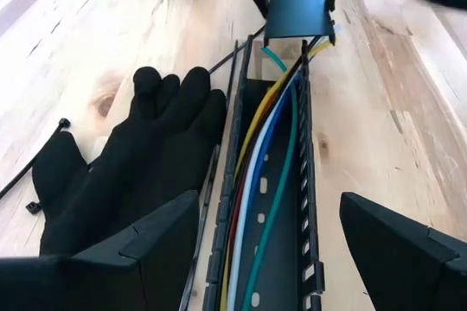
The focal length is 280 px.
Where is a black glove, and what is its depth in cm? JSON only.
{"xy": [99, 195], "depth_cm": 16.8}
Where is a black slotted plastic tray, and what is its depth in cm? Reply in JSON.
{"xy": [284, 289], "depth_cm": 15.7}
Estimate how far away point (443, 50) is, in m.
0.31
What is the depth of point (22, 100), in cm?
24.2
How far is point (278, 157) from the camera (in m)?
0.21
